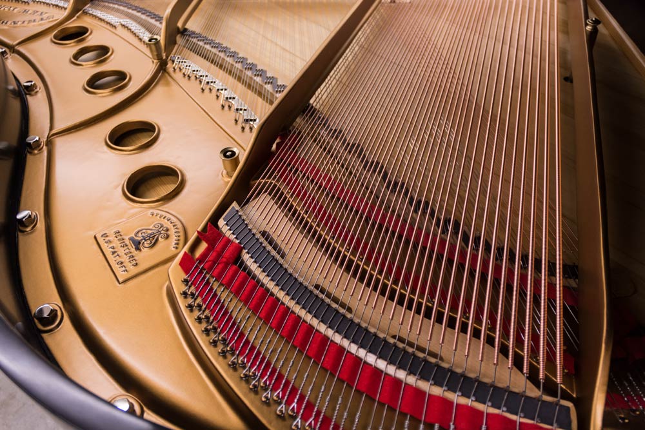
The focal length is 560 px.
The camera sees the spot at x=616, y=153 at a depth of 66.3 centimeters.
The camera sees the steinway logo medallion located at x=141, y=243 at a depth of 60.4 centimeters.
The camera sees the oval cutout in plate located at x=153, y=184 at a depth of 72.1 centimeters.
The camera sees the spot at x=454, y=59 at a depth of 74.6 centimeters.
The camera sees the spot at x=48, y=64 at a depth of 89.1 centimeters.
